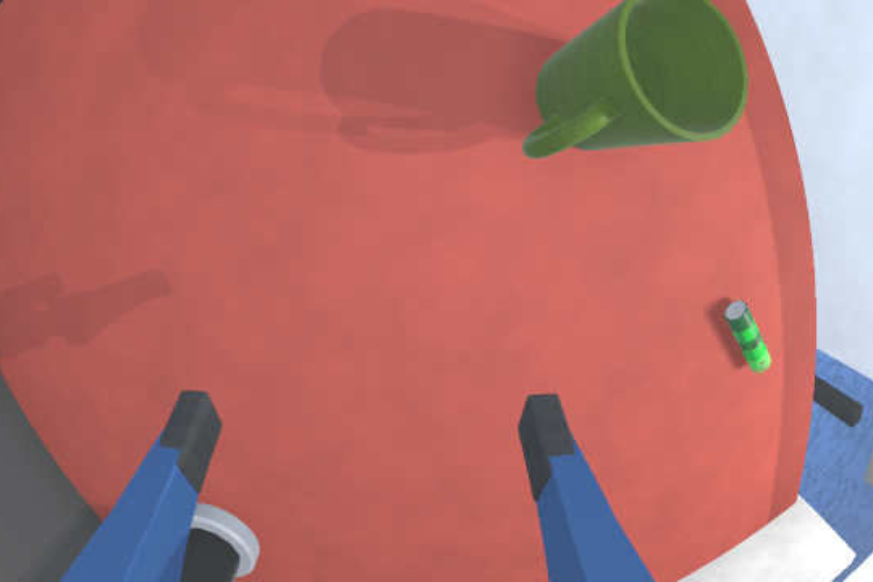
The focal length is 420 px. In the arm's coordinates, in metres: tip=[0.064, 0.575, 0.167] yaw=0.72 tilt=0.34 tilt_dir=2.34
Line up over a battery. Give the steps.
Battery: pixel (747, 335)
Where the gripper would land: (390, 275)
Error right in the image ≈ 0.275 m
Error up in the image ≈ -0.041 m
Image right, in the arm's axes = (cos(yaw), sin(yaw)) = (cos(0.72), sin(0.72)) = (0.752, 0.659)
Image up, in the arm's axes = (-sin(yaw), cos(yaw)) = (-0.659, 0.752)
Move = error right × image right + error up × image up = 0.275 × (0.752, 0.659) + (-0.041) × (-0.659, 0.752) = (0.234, 0.150) m
Goal = tip + move = (0.064, 0.575) + (0.234, 0.150) = (0.298, 0.725) m
Distance to move = √(0.234² + 0.150²) = 0.278 m
Lined up to begin with (within 0.02 m)? 0.278 ≥ 0.02, so no
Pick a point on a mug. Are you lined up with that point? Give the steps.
Mug: pixel (665, 63)
Where the gripper would land: (390, 275)
Error right in the image ≈ 0.150 m
Error up in the image ≈ 0.132 m
Image right, in the arm's axes = (cos(yaw), sin(yaw)) = (cos(0.72), sin(0.72)) = (0.752, 0.659)
Image up, in the arm's axes = (-sin(yaw), cos(yaw)) = (-0.659, 0.752)
Move = error right × image right + error up × image up = 0.150 × (0.752, 0.659) + 0.132 × (-0.659, 0.752) = (0.026, 0.198) m
Goal = tip + move = (0.064, 0.575) + (0.026, 0.198) = (0.090, 0.773) m
Distance to move = √(0.026² + 0.198²) = 0.200 m
Lined up (within 0.02 m)? 0.200 ≥ 0.02, so no
